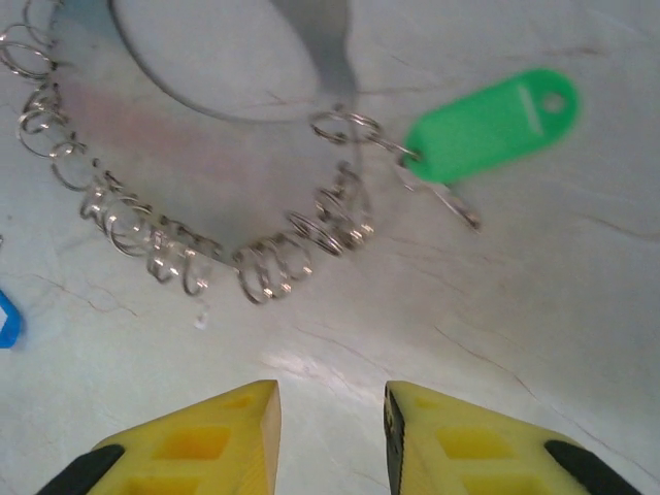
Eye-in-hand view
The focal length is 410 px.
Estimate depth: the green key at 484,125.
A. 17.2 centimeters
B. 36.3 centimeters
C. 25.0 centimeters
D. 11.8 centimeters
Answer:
D.
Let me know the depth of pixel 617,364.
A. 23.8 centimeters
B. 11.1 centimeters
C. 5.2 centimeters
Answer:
B.
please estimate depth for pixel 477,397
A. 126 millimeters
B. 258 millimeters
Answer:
A.
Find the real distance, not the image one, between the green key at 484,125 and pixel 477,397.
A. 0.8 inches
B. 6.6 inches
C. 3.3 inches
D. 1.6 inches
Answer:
C.
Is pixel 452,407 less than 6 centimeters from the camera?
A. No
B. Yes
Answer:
A.
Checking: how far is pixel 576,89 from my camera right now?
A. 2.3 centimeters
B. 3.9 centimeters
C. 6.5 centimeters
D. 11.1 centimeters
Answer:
D.
